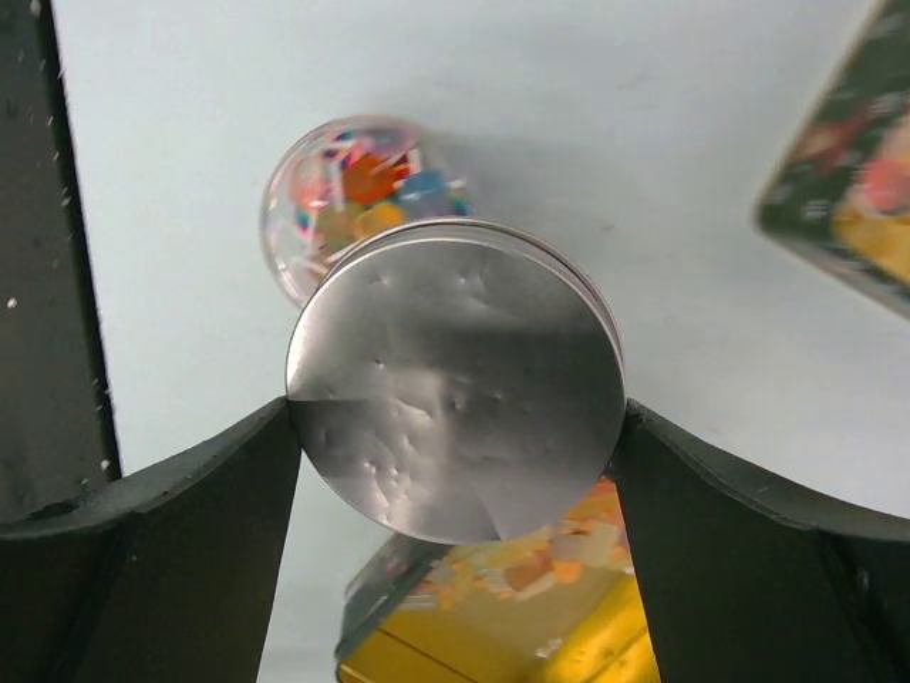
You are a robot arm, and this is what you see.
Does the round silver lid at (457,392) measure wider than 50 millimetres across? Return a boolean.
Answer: True
